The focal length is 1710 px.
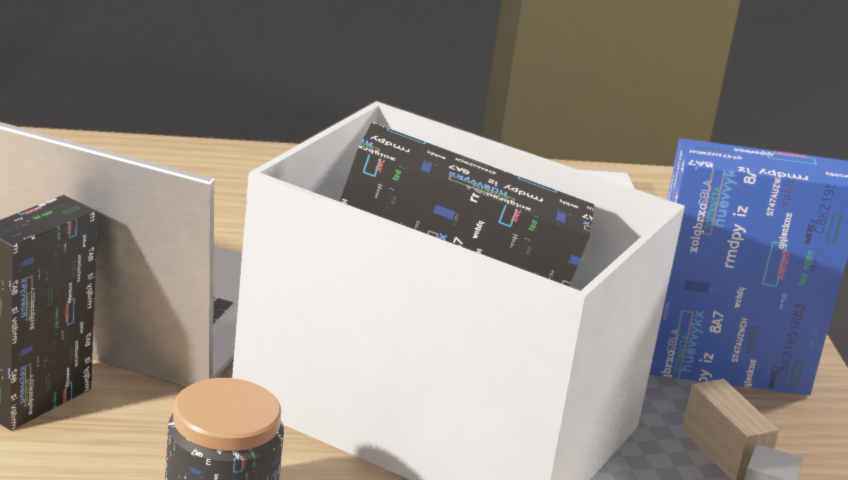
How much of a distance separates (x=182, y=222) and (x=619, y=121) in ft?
5.663

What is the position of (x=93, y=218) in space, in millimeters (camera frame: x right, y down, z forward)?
(-268, -17, 1391)

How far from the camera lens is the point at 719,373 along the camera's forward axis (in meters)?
1.597

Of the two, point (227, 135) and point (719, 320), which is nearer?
point (719, 320)

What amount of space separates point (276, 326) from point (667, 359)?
391 mm

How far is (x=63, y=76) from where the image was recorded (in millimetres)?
3560

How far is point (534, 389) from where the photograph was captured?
4.308 feet

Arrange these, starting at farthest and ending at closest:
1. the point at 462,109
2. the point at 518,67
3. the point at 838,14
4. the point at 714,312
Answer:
the point at 838,14 > the point at 462,109 > the point at 518,67 > the point at 714,312

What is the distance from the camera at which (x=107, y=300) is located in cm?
146.8

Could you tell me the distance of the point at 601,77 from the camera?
2.976 meters

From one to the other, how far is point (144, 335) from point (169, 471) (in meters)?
0.205

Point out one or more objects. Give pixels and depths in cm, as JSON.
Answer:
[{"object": "block", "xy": [726, 426], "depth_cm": 146.3}, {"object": "jar", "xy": [225, 432], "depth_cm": 126.3}]

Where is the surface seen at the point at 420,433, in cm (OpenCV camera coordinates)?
(-0.3, 15.7, 138.5)

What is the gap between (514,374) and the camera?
4.323 feet

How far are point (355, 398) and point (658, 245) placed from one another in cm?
27.7

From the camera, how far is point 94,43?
3.739m

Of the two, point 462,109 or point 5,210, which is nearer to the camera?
point 5,210

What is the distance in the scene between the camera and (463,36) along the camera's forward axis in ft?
13.286
